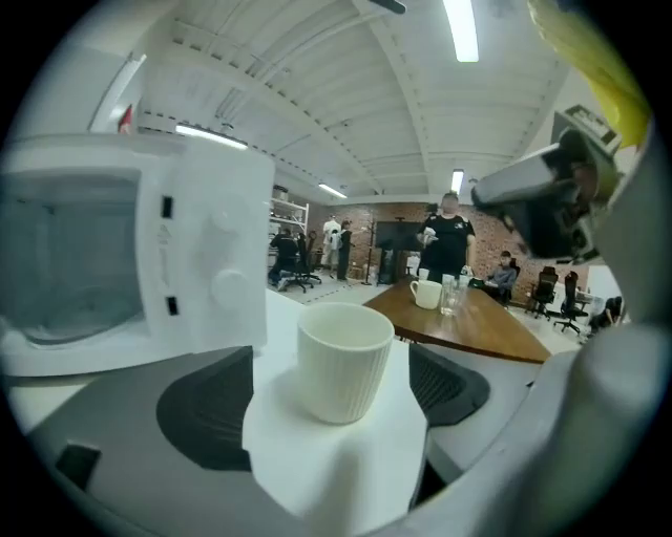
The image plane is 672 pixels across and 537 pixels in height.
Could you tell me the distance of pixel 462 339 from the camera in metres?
0.309

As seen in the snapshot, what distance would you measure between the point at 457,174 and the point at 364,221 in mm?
3022

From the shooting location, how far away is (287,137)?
2.457 m

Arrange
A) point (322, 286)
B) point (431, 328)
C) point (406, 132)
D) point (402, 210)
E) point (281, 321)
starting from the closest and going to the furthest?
point (281, 321) → point (431, 328) → point (406, 132) → point (322, 286) → point (402, 210)

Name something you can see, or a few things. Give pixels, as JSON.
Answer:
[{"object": "cup", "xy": [343, 361]}]

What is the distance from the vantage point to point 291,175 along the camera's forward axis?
13.089ft

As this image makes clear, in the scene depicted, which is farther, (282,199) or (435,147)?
(282,199)

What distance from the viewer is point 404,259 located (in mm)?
4107

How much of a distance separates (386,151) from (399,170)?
2.711ft

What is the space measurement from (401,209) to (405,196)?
409 millimetres

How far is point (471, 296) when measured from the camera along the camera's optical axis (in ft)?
2.332

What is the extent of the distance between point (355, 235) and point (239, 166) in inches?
200.76

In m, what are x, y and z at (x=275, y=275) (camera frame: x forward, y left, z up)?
(3.081, 1.222, -0.136)

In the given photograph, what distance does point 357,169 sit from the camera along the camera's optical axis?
10.906 feet

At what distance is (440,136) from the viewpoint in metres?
1.864

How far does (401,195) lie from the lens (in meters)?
4.350

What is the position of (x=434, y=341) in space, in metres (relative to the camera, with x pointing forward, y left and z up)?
(0.323, -0.233, -0.174)

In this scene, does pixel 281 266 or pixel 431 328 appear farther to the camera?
pixel 281 266
